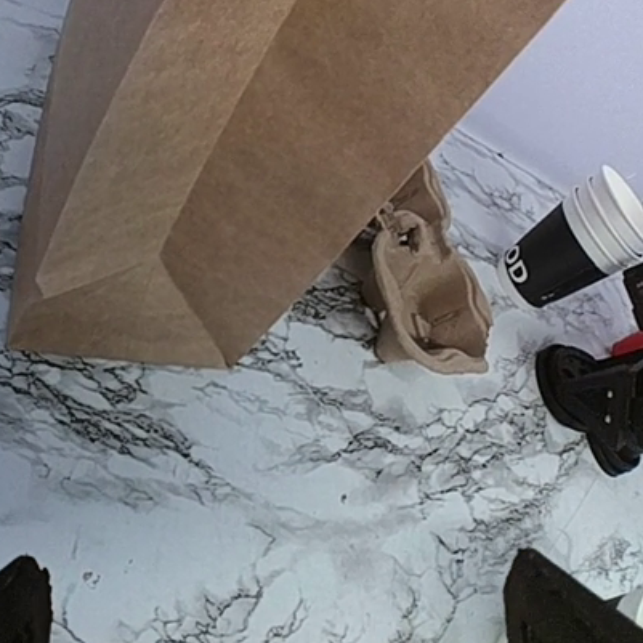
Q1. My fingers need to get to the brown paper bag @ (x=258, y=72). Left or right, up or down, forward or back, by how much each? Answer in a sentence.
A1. In the end effector's own frame, reaching the brown paper bag @ (x=258, y=72) takes a move of 0.5 cm left, 8.8 cm up and 11.6 cm forward.

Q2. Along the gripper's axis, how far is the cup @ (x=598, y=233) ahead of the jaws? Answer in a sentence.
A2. The approach-axis offset between the TCP and the cup @ (x=598, y=233) is 32.1 cm.

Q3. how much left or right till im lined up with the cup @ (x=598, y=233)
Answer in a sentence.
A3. The left/right gap between the gripper fingers and the cup @ (x=598, y=233) measures 27.1 cm right.

